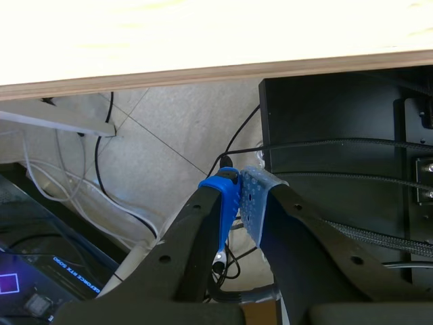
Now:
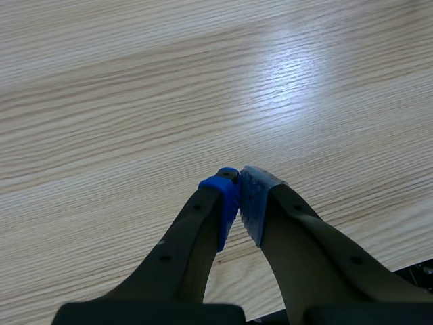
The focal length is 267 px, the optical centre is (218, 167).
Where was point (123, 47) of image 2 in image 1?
out of view
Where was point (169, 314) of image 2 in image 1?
on the gripper
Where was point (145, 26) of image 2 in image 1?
out of view
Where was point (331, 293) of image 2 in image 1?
on the gripper
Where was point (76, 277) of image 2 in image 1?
out of view
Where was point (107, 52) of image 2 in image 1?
out of view
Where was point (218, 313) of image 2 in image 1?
on the gripper
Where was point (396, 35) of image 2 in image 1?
out of view
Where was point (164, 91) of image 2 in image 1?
out of view
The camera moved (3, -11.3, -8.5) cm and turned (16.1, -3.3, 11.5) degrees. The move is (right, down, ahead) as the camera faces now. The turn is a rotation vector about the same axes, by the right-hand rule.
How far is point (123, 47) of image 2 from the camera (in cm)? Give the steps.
Match in image 1: out of view, so can't triangulate
Depth by eye ≈ 19.9 cm
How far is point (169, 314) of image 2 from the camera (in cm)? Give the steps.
Match in image 1: it moves with the camera, so can't triangulate
Depth by eye ≈ 4.4 cm
